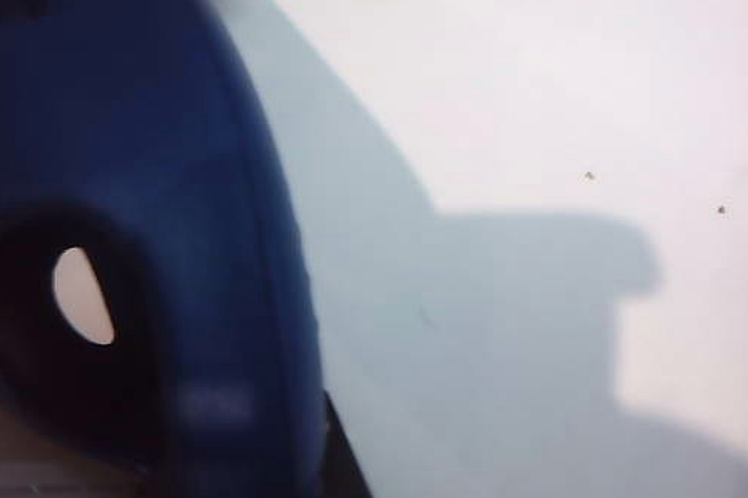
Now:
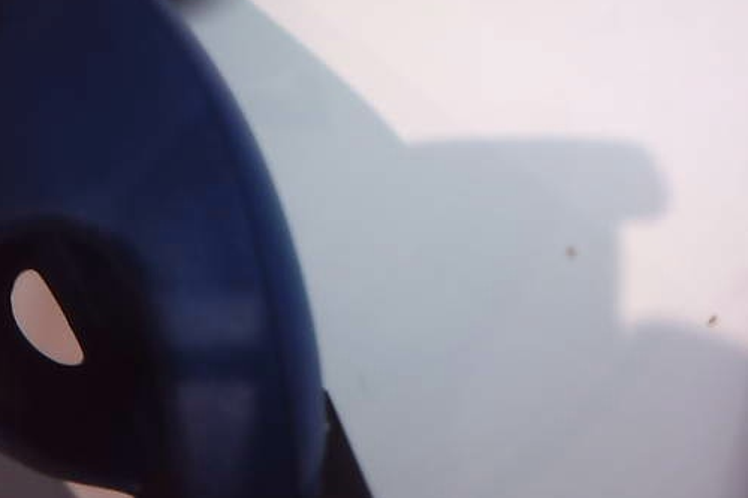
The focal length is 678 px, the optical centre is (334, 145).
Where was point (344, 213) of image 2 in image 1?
[387, 175]
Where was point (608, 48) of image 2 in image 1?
[597, 5]
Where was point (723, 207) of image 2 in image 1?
[717, 118]
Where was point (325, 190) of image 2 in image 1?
[367, 159]
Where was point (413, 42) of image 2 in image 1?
[428, 25]
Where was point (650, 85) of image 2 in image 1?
[638, 29]
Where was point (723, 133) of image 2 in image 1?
[706, 58]
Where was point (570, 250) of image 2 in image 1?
[592, 175]
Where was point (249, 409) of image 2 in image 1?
on the gripper
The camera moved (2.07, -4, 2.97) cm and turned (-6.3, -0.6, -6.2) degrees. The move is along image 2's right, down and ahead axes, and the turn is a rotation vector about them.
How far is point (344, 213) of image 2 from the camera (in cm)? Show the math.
Match in image 1: (387, 175)
Lens distortion: small
Corrected for the turn = (387, 175) rotated by (6.3, 0.6, 6.2) degrees = (395, 106)
Parallax in y = 106 - 213 = -107 px
Pixels from centre = 106 - 145 = -39 px
Depth = (focal length × move down - pixels from centre × move ahead) / parallax = (678 × (-4) - (-39) × 2.97) / (-107) = (-2712 - (-115.83)) / (-107) = -2596.17 / (-107) = 24.3 cm
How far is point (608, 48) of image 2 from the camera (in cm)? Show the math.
Match in image 1: (597, 5)
Lens distortion: small
Corrected for the turn = (597, 5) rotated by (6.3, 0.6, 6.2) degrees = (631, -45)
Parallax in y = -45 - 48 = -93 px
Pixels from centre = -45 - 145 = -190 px
Depth = (focal length × move down - pixels from centre × move ahead) / parallax = (678 × (-4) - (-190) × 2.97) / (-93) = (-2712 - (-564.3)) / (-93) = -2147.7 / (-93) = 23.1 cm
